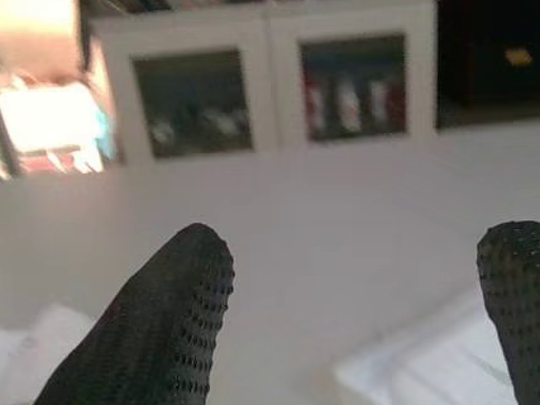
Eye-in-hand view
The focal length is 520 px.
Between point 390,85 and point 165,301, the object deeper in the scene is point 390,85.
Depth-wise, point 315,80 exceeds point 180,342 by 38.5 inches.
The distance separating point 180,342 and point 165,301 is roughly 0.2 inches.
